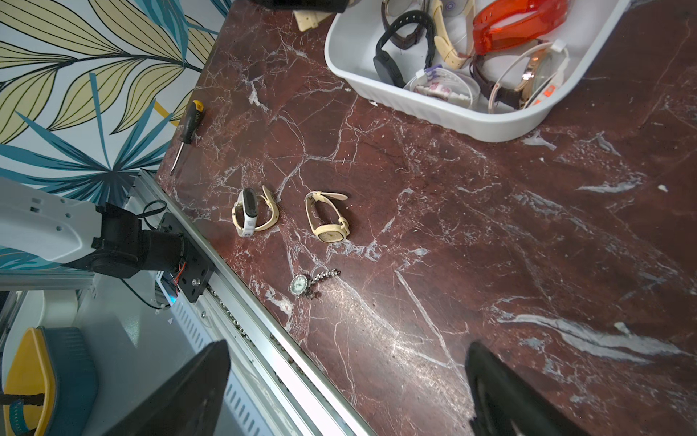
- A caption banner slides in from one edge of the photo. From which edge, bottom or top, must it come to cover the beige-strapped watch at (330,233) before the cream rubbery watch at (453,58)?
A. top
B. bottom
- B.
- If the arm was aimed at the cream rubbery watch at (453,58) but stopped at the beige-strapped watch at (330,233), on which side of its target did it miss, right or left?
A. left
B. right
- A.
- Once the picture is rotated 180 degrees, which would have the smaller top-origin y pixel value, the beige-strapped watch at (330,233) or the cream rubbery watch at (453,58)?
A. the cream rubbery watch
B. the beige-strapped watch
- B.
